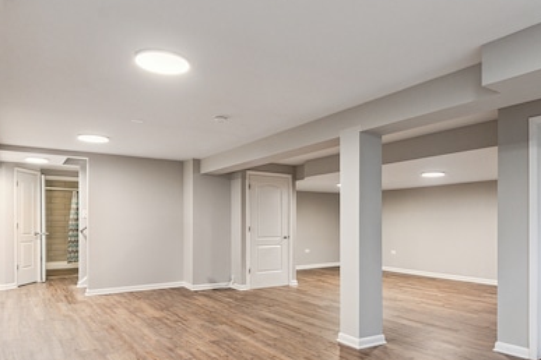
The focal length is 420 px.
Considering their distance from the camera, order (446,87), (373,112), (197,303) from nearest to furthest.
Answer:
(446,87) → (373,112) → (197,303)

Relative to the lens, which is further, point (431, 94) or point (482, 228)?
point (482, 228)

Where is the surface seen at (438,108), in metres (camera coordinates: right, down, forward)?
(1.34, -0.57, 3.20)

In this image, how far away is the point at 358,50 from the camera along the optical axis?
2828mm

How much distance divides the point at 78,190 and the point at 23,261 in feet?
5.88

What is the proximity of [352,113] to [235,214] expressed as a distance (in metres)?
4.35

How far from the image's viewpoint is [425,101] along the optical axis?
3305 mm

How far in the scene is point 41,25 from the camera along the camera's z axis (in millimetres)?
2672

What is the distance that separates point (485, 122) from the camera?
4.55 metres

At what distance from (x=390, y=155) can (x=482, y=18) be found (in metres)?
3.64

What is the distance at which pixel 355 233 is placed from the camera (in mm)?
3990

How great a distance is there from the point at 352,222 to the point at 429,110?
134 cm

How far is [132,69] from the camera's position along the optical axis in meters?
3.34

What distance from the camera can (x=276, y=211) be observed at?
802 cm

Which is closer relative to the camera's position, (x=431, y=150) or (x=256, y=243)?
(x=431, y=150)

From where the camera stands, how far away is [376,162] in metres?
4.13

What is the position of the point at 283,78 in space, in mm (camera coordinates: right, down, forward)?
(119, -803, 3413)

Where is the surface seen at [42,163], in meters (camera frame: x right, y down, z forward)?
(-4.22, -0.26, 8.47)

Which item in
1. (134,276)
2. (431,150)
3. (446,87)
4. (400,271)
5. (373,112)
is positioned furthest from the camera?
(400,271)

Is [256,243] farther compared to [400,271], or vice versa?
[400,271]

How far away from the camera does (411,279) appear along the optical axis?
842 cm

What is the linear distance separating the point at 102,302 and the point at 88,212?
156 centimetres

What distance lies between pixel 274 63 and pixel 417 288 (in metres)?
5.77
